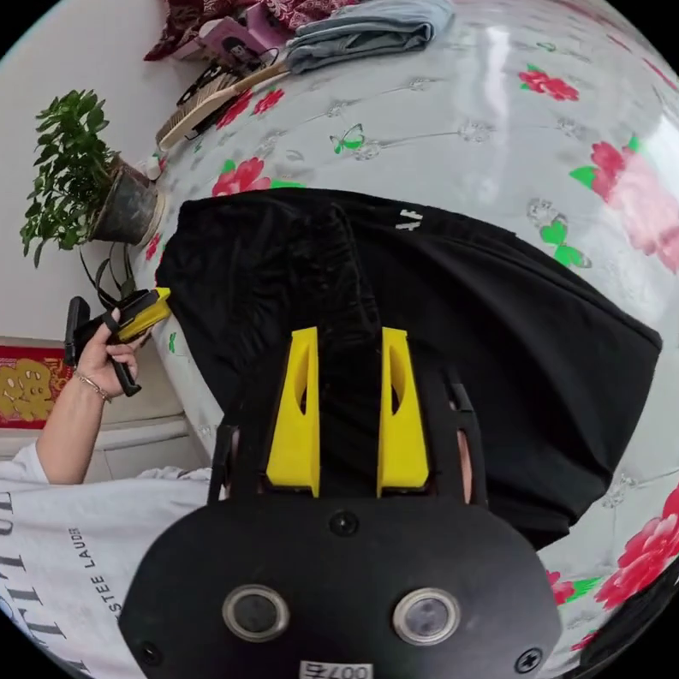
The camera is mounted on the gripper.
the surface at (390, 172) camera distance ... 21 centimeters
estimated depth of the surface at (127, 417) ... 147 centimeters
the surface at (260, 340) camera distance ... 25 centimeters
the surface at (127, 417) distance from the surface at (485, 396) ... 237 centimeters
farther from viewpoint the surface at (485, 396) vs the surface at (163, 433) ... The surface at (163, 433)
